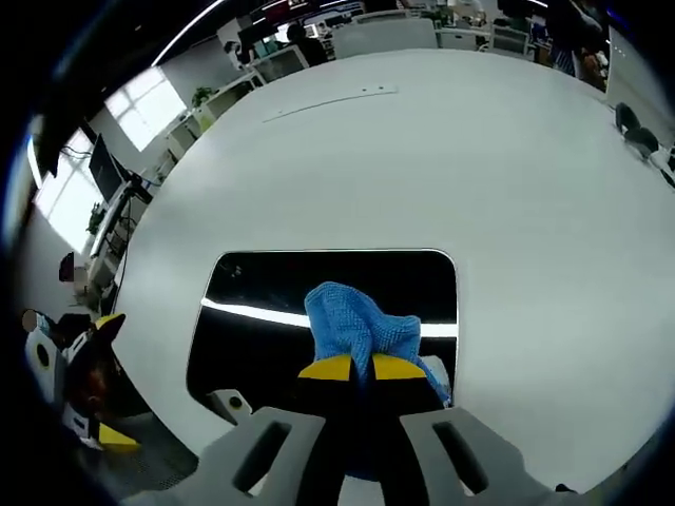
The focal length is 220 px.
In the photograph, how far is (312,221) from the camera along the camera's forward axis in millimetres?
206

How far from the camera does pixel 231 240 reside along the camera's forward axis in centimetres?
23.0

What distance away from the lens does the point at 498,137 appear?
20.4cm

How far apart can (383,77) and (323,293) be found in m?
0.535

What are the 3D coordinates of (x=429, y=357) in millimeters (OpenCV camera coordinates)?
(49, 60, 116)

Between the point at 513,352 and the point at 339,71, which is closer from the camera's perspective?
the point at 513,352

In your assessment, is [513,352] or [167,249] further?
[167,249]

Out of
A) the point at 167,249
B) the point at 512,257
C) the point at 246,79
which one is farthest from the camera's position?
the point at 246,79

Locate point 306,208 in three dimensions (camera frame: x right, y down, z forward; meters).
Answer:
(-0.042, -0.049, 0.219)

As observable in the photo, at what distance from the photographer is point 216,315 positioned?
7.09 inches

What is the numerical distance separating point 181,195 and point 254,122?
25.3 centimetres

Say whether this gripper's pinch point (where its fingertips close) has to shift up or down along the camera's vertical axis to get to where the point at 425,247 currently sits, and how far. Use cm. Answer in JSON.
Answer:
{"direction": "up", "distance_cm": 6.3}

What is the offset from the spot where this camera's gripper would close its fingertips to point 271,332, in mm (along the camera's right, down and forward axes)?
(-70, 3, 29)

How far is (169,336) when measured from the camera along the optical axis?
19.3cm

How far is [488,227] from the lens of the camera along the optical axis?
0.153m

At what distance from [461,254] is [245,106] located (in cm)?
87.3

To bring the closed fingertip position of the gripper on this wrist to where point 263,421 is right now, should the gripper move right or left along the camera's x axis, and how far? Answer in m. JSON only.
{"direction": "left", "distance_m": 0.038}

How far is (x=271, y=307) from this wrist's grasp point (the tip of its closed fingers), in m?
0.084

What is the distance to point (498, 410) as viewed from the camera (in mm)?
90

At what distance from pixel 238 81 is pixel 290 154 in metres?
3.662

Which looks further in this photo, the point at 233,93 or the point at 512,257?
the point at 233,93

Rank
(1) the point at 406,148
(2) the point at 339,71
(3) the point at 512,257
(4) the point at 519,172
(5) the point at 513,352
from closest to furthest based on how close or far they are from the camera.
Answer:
(5) the point at 513,352 < (3) the point at 512,257 < (4) the point at 519,172 < (1) the point at 406,148 < (2) the point at 339,71

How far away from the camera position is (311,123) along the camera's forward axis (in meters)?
0.331

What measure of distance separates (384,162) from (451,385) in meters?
0.215

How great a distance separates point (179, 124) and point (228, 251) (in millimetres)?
4711

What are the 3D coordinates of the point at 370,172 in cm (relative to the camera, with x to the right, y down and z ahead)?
(2.4, -8.9, 22.0)

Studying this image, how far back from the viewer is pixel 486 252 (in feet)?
0.473
